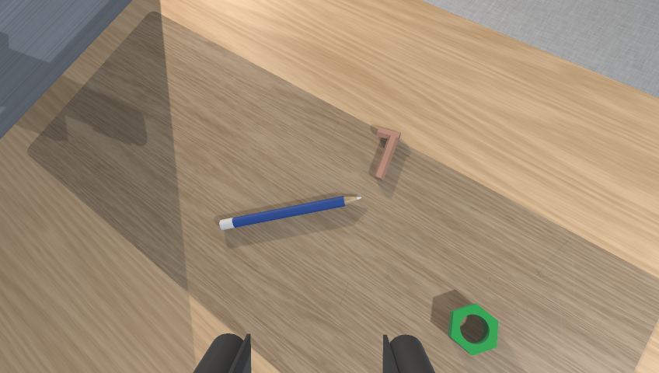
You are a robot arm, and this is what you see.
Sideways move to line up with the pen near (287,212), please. About 3.7 centimetres to the left.
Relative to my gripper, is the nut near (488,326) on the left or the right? The answer is right.
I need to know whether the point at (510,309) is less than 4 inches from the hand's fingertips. No
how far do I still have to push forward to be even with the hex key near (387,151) The hex key near (387,151) is 23.2 centimetres ahead.
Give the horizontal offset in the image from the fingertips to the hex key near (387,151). Looks like 5.6 centimetres to the right.
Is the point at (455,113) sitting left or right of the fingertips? Confirmed: right.
